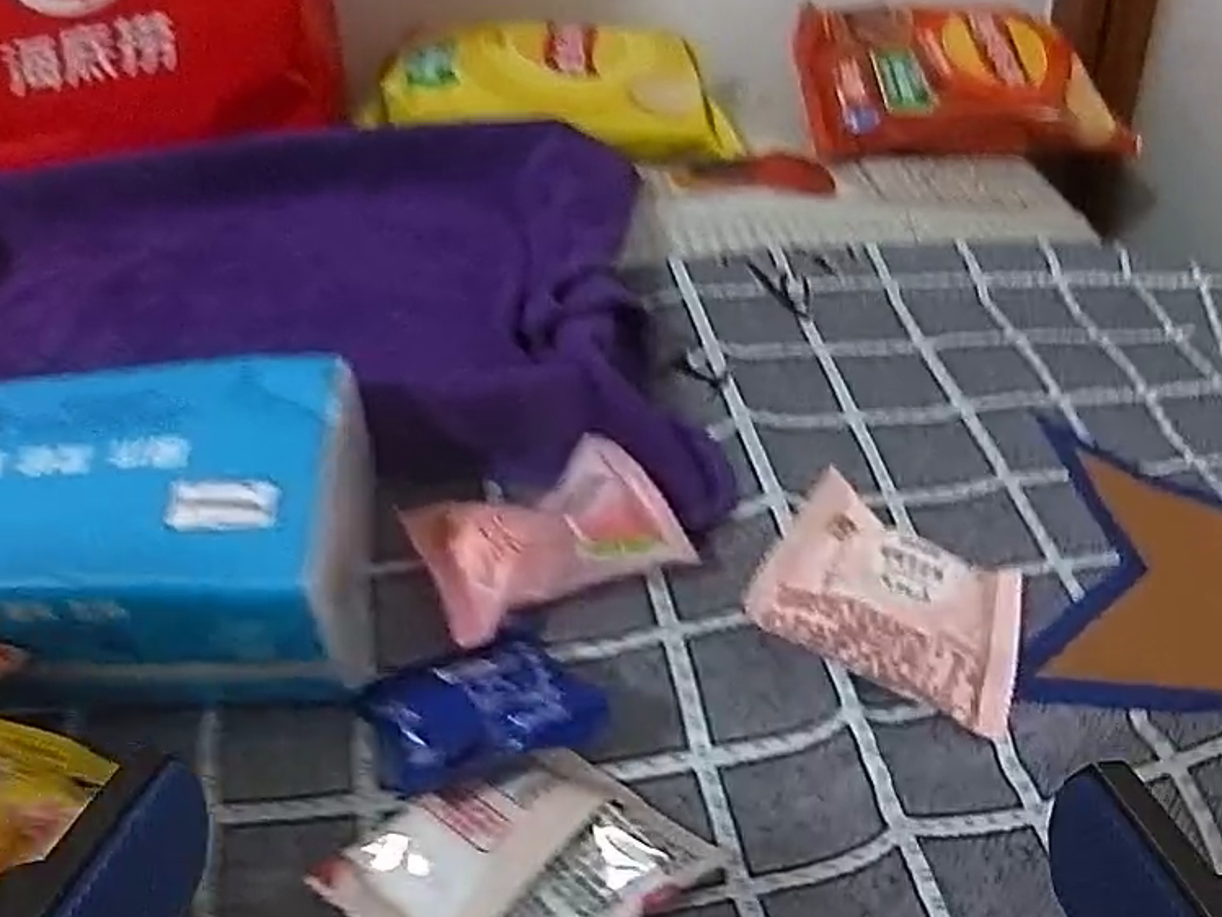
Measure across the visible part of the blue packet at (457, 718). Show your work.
Actual size ≈ 5.0 cm
Edge pixels: (382, 741), (582, 681)
Apparent size = √((582 − 382)² + (741 − 681)²) = 209 px
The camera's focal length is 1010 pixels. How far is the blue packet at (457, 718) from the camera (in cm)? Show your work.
Distance from the camera = focal length × actual size ÷ apparent size = 1010 × 5.0 ÷ 209 = 24.2 cm
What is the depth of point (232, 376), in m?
0.26
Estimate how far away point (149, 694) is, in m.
0.24
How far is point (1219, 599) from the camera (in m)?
0.28
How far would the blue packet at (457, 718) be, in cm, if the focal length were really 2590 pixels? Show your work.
Distance from the camera = focal length × actual size ÷ apparent size = 2590 × 5.0 ÷ 209 = 62.0 cm
